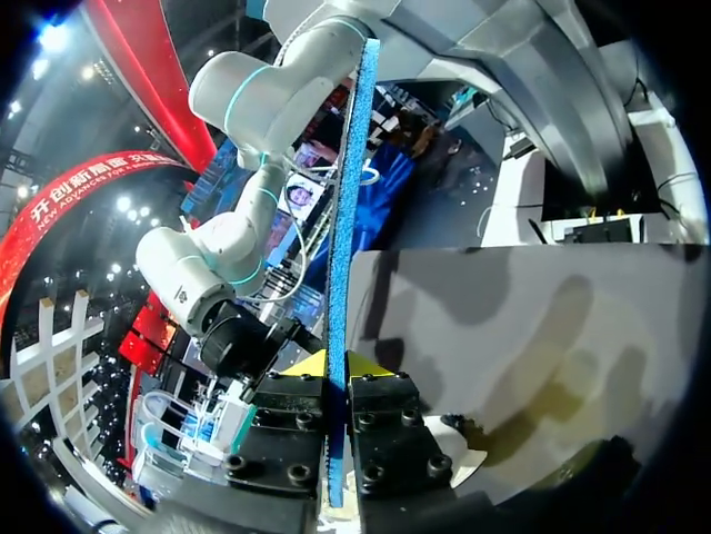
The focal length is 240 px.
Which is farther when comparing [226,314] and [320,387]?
[226,314]

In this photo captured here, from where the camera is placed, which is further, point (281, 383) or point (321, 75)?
point (321, 75)

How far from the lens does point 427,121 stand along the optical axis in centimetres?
299.5

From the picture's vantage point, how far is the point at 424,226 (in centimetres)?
215.2

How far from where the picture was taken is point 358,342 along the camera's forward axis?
1.988ft

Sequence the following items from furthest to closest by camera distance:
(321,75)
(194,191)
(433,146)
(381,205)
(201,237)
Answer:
(433,146) > (381,205) > (194,191) > (201,237) > (321,75)

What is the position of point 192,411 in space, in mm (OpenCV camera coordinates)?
(-3723, 3481, 3942)

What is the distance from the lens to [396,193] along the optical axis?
2.634 m

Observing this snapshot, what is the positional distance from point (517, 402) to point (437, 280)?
30.1 centimetres

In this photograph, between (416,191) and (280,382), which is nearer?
(280,382)

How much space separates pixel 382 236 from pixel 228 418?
4674 millimetres

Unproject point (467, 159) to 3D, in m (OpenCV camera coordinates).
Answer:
(1.234, -1.099, 2.024)

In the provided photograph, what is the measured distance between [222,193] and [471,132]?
211.3cm

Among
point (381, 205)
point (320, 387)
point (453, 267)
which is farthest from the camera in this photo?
point (381, 205)

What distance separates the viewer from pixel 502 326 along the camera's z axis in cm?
27.0

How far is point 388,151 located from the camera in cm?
260.6

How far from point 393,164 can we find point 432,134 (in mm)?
1153

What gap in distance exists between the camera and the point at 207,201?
1.928 m

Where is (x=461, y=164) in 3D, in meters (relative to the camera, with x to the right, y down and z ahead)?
(1.191, -1.065, 2.085)

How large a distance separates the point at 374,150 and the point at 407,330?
258.3 cm

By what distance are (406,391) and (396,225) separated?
2744mm

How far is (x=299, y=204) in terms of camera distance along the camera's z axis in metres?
2.275

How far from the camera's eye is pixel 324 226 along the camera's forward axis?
2.419m
